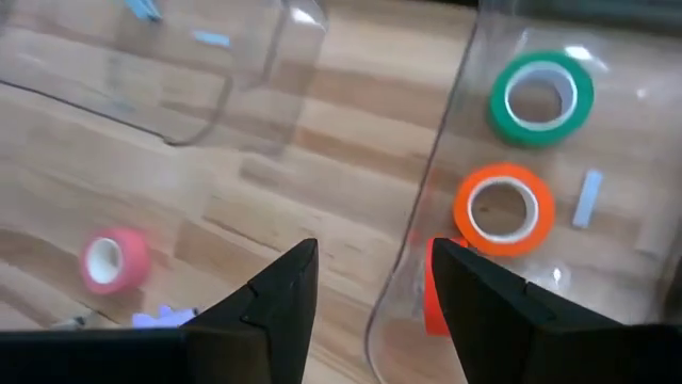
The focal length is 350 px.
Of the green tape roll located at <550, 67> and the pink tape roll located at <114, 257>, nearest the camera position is the green tape roll.
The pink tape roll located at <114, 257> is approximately 67 mm in width.
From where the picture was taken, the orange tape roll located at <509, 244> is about 224 mm away.
